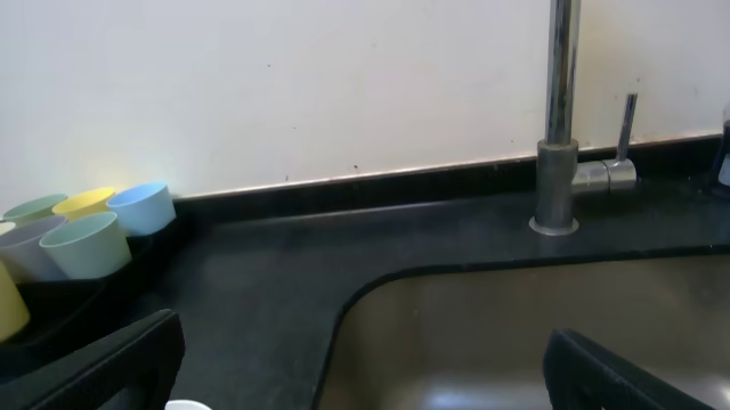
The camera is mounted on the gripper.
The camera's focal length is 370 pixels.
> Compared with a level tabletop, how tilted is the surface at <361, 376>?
about 82 degrees
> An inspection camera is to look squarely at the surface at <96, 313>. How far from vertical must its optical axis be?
about 86 degrees
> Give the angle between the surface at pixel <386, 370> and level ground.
about 80 degrees
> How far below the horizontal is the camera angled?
about 26 degrees
